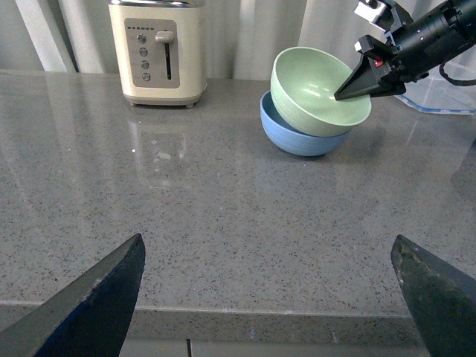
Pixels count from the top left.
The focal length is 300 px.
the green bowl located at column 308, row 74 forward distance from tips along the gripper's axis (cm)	40
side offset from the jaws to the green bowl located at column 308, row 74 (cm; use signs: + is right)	10
